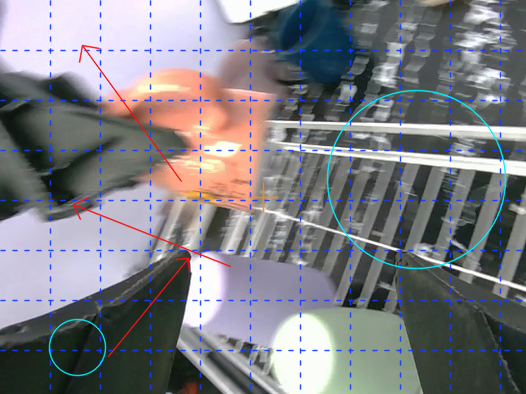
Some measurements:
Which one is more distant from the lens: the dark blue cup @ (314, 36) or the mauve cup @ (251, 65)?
mauve cup
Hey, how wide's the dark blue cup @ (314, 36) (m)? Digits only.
0.096
